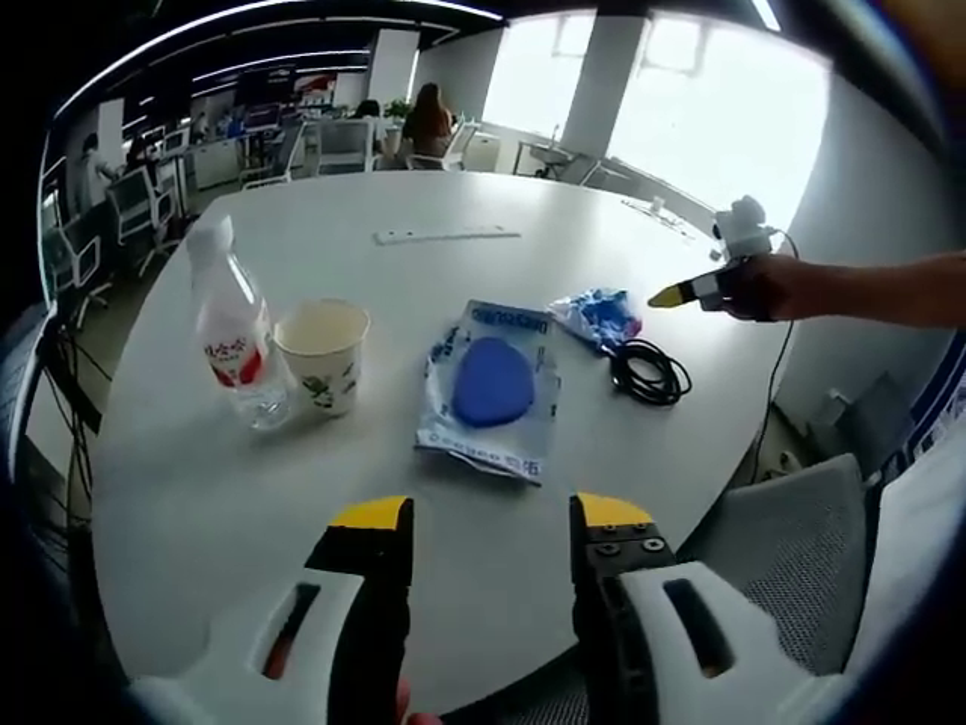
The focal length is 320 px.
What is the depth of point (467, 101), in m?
3.683
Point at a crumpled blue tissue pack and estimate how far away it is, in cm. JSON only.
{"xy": [596, 314], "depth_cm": 40.8}
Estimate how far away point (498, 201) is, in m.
0.775
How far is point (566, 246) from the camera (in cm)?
62.6
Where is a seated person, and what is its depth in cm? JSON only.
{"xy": [429, 118], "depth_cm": 191.1}
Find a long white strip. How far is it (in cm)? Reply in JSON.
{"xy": [449, 234], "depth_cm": 54.7}
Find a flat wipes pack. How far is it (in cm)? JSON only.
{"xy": [519, 444], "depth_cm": 25.7}
